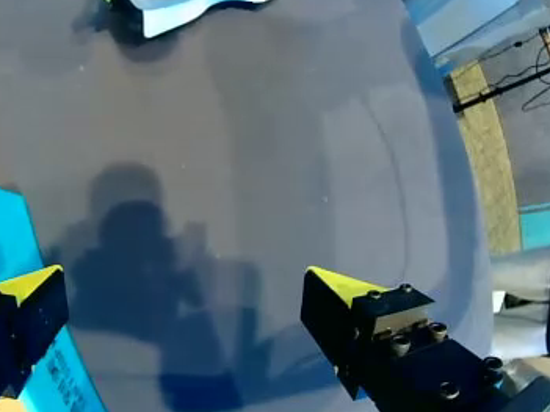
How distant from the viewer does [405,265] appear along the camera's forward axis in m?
0.445

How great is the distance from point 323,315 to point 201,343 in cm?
26.1

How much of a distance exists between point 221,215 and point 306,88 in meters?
0.187

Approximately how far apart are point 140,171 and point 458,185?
1.612ft

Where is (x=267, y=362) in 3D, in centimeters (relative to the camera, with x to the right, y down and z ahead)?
(0.1, 18.3, 35.8)

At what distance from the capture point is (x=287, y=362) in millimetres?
369

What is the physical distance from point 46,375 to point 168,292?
152 millimetres

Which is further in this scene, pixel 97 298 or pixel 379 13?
pixel 379 13

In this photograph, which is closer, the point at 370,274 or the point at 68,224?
the point at 68,224

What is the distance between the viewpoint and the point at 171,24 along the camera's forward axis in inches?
12.07

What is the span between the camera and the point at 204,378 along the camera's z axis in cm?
32.9

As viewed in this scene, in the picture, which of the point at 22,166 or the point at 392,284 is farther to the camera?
the point at 392,284

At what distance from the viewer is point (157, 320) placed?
31.2 cm

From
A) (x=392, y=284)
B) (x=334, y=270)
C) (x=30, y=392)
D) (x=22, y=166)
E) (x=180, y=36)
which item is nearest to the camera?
(x=30, y=392)

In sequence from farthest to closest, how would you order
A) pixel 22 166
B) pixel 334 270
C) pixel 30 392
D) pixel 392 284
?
pixel 392 284 > pixel 334 270 > pixel 22 166 > pixel 30 392

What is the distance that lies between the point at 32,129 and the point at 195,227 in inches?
7.92

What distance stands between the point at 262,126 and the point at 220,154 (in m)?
0.060

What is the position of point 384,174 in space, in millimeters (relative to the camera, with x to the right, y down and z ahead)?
(151, -37, 434)

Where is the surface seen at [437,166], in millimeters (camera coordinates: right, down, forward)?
(264, -49, 484)

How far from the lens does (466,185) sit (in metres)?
0.515

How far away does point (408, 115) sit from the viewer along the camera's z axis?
462 millimetres

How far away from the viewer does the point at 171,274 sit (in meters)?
0.320

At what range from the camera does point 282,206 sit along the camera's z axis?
0.371 meters
